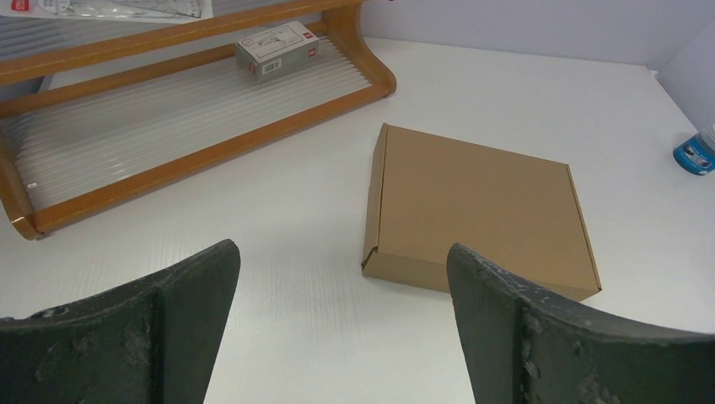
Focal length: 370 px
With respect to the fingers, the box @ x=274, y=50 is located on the left.
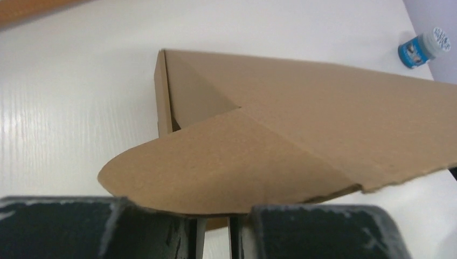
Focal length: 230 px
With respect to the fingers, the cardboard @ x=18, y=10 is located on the left.
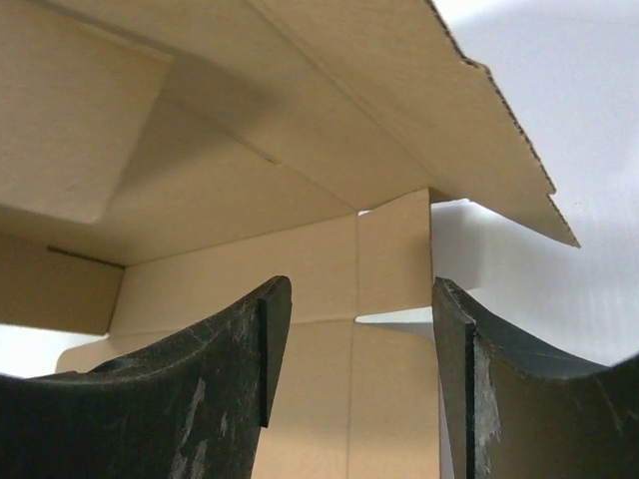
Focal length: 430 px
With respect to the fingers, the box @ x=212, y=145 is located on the left.
